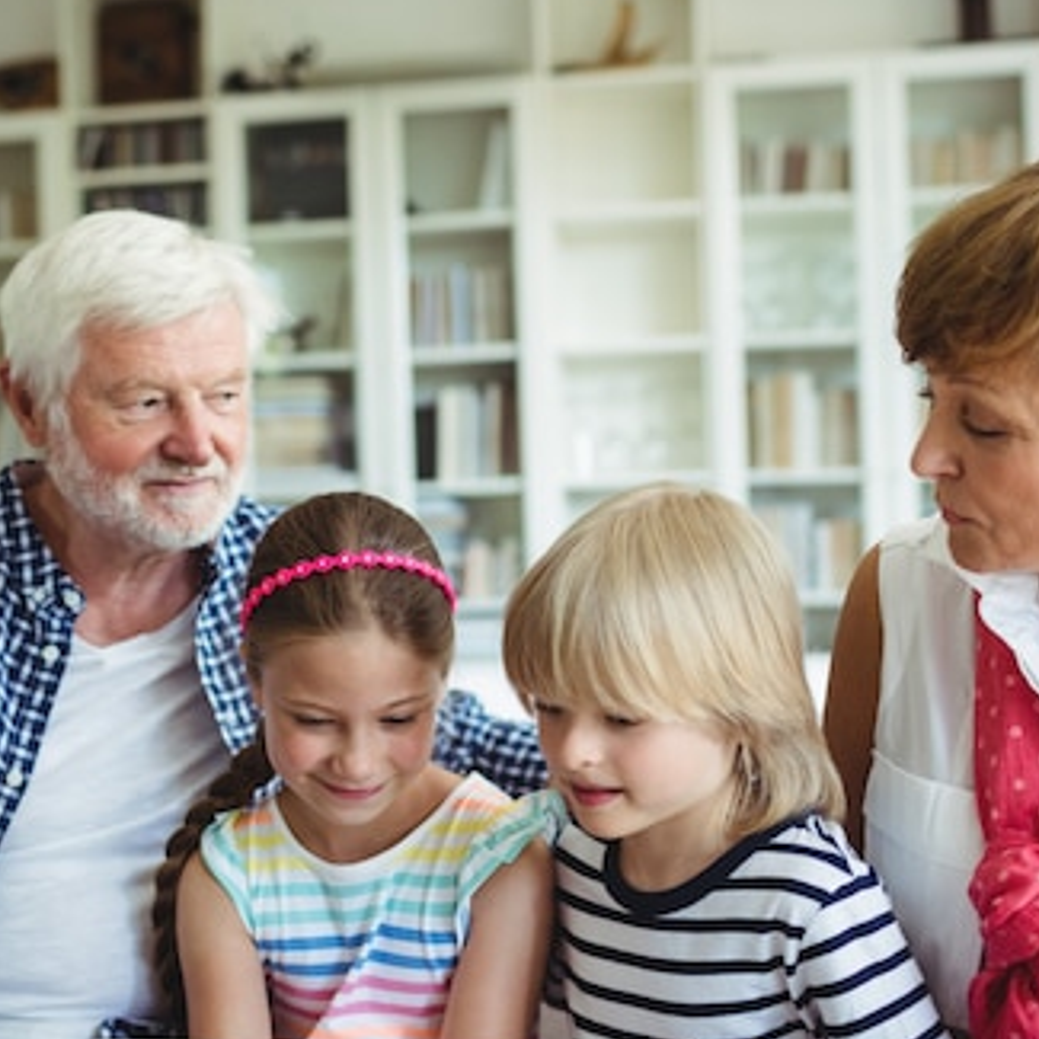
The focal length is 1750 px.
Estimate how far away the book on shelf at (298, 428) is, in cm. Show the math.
Opposite edges: (254, 422), (353, 423)
Physical size ≈ 29.5 cm
Size in the image = √((353 − 254)² + (423 − 422)²) = 99 px
Distance from the camera = focal length × physical size ÷ size in the image = 1750 × 29.5 ÷ 99 = 521.5 cm
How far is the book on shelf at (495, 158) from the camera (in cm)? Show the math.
Opposite edges: (493, 122), (493, 209)
Physical size ≈ 25.6 cm
Size in the image = 209 − 122 = 87 px
Distance from the camera = focal length × physical size ÷ size in the image = 1750 × 25.6 ÷ 87 = 514.9 cm
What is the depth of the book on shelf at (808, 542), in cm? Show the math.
Opposite edges: (764, 522), (859, 522)
Physical size ≈ 27.6 cm
Size in the image = 859 − 764 = 95 px
Distance from the camera = focal length × physical size ÷ size in the image = 1750 × 27.6 ÷ 95 = 508.4 cm
